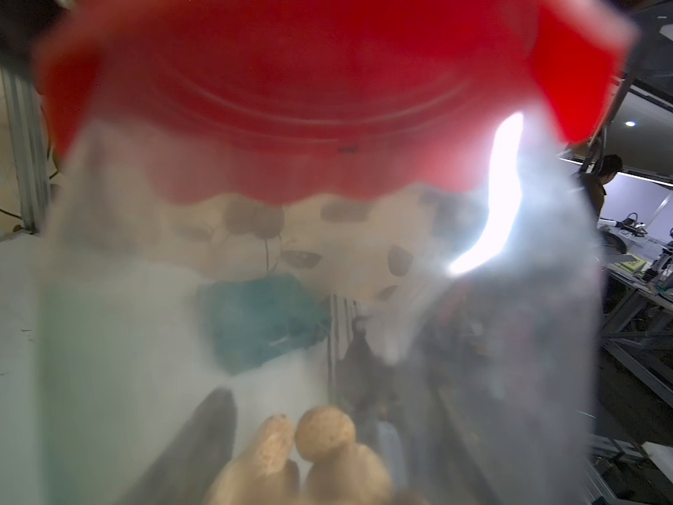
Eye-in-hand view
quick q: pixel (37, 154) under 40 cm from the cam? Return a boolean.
false
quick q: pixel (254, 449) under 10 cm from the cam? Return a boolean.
true
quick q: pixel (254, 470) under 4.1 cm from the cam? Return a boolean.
false
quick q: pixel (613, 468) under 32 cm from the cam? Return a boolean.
false
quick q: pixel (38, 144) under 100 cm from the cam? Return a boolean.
true
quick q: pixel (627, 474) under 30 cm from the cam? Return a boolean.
false
